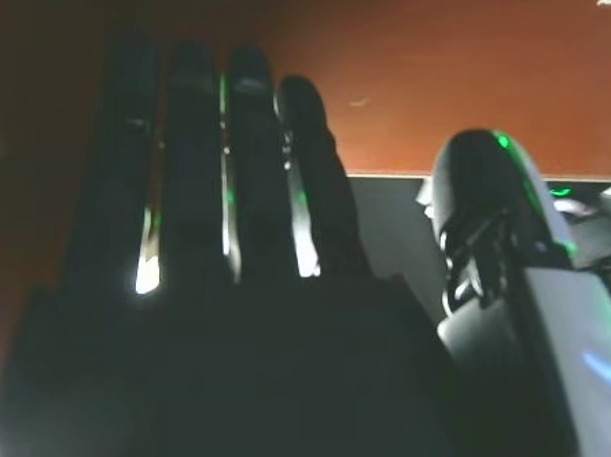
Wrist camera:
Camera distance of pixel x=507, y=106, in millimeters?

About 233 mm.

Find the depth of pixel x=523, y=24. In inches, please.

About 8.2 in.

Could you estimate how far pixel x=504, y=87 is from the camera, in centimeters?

About 22.7 cm.

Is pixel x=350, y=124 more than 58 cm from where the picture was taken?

No.

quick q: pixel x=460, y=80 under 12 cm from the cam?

No.

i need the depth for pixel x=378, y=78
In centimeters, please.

About 22.8 cm.

